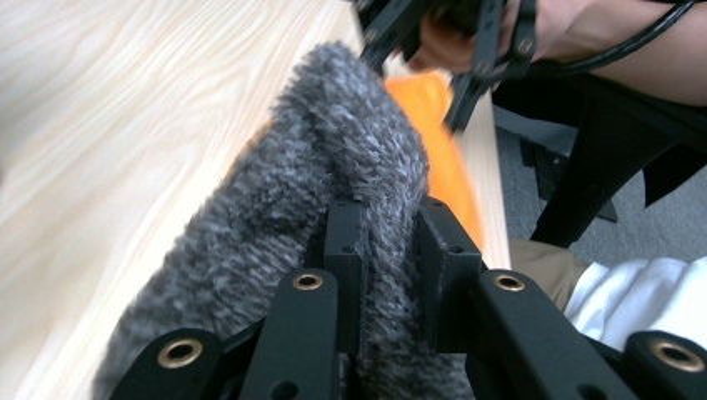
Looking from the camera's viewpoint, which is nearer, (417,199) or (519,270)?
(417,199)

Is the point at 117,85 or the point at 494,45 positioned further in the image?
the point at 117,85

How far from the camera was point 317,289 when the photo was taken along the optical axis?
2.60 inches

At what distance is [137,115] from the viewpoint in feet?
0.85

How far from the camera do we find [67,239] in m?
0.19

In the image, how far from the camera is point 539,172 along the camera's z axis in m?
1.39

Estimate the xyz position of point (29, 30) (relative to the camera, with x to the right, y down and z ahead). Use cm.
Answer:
(-26.4, -13.8, 29.3)

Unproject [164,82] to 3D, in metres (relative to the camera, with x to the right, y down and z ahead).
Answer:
(-0.151, -0.094, 0.287)

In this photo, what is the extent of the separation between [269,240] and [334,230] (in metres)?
0.02

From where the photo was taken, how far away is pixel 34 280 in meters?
0.17

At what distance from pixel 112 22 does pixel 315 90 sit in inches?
13.48

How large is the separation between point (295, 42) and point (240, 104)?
4.69 inches

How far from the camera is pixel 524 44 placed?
0.553ft

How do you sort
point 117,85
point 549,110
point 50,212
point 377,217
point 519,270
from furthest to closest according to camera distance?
point 549,110, point 519,270, point 117,85, point 50,212, point 377,217

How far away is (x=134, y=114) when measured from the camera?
25.8cm

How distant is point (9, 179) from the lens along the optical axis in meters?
0.20

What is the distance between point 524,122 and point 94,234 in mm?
1503

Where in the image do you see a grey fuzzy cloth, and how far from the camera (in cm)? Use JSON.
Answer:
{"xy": [334, 125], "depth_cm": 8.8}
